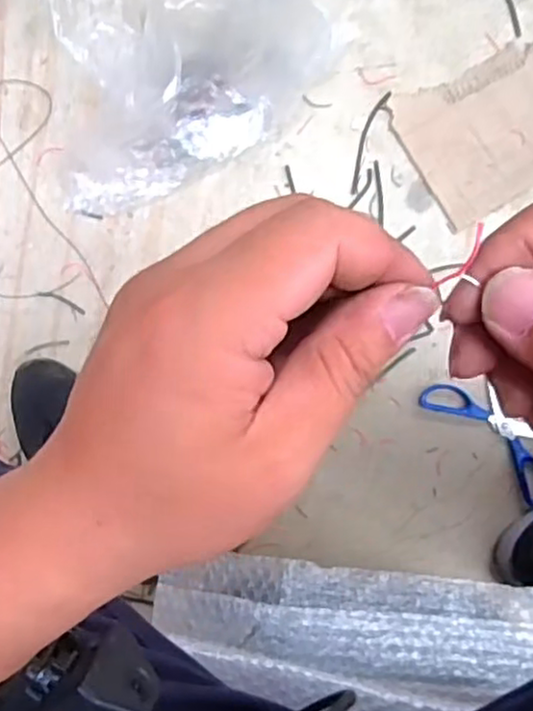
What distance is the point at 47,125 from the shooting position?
757mm

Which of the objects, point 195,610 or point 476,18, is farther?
point 476,18

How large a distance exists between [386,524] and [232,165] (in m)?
0.43

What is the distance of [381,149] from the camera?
0.76 metres

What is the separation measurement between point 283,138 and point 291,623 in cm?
51.3

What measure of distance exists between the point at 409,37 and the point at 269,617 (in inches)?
24.64

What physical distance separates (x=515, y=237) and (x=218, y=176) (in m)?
0.60

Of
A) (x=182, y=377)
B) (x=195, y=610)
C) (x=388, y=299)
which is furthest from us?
(x=195, y=610)

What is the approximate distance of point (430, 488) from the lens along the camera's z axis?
0.74 meters

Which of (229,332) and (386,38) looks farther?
(386,38)

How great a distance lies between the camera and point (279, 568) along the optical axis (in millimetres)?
515

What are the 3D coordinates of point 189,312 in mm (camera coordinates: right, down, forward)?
(-18, -10, 153)

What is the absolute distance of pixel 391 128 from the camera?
29.95 inches

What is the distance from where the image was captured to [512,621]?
1.740 ft

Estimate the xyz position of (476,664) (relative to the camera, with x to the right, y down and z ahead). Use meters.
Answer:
(0.159, 0.236, 0.501)

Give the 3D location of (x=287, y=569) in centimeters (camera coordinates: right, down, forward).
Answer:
(1.6, 17.0, 51.4)

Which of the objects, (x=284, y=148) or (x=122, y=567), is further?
(x=284, y=148)

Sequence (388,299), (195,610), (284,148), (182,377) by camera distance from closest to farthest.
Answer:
(182,377) → (388,299) → (195,610) → (284,148)

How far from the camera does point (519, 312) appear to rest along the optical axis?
0.583 feet

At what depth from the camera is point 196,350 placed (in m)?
0.15

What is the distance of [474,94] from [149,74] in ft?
1.23

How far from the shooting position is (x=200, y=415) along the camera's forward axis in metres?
0.15

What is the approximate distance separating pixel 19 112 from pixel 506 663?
0.74m
